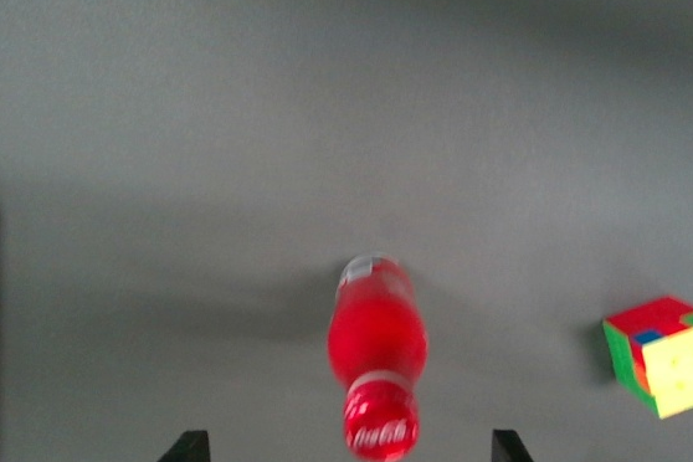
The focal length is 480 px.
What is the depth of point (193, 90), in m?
0.319
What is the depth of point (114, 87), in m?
0.316
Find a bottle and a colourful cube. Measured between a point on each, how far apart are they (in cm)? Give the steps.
Bottle: at (378, 355), depth: about 20.8 cm
Colourful cube: at (668, 355), depth: about 32.4 cm
Offset across the image: about 20.0 cm
Depth offset = 32.4 - 20.8 = 11.6 cm
Straight-line distance = sqrt(offset across the image^2 + depth offset^2) = sqrt(20.0^2 + 11.6^2) = 23.1 cm
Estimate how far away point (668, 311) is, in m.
0.352
